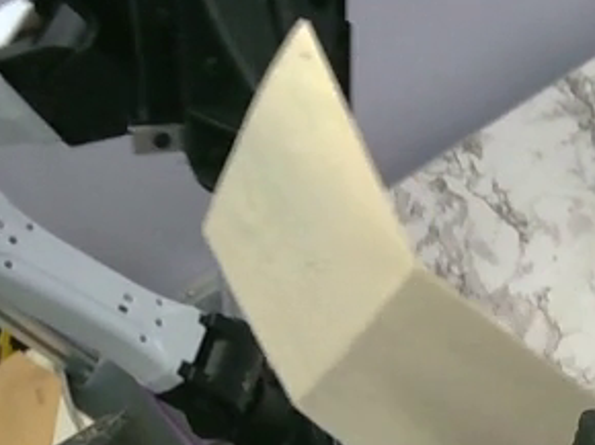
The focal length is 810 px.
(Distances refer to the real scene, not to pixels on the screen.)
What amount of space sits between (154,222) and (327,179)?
2.459 feet

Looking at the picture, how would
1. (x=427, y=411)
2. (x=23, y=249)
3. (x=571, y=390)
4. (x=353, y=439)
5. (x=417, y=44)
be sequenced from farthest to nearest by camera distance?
(x=417, y=44), (x=23, y=249), (x=353, y=439), (x=427, y=411), (x=571, y=390)

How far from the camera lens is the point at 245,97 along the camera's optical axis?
25.8 cm

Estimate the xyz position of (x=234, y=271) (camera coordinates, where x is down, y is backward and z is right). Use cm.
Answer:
(1.7, -27.8, -2.1)

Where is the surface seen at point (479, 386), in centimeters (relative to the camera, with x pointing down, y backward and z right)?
(4.5, -21.3, 5.0)

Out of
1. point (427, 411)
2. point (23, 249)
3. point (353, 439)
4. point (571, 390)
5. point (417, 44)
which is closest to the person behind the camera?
point (571, 390)

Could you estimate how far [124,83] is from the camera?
14.77 inches

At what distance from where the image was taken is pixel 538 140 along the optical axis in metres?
0.801

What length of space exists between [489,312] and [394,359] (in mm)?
498

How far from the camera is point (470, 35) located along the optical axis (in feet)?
2.809

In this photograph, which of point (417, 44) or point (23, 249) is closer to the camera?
point (23, 249)

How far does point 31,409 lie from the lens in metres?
0.976

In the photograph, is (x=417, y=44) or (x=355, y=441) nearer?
(x=355, y=441)

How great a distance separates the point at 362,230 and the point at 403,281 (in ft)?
0.060

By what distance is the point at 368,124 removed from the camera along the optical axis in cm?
90.0

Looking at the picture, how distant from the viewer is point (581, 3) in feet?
2.791

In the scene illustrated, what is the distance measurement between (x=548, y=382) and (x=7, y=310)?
818mm

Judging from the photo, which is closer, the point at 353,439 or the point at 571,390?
the point at 571,390

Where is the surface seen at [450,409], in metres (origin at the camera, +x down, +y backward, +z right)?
(0.054, -0.225, 0.044)

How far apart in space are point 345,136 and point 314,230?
32 mm

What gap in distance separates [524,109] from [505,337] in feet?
2.278

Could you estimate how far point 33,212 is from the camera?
912mm

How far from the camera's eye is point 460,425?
0.752 ft
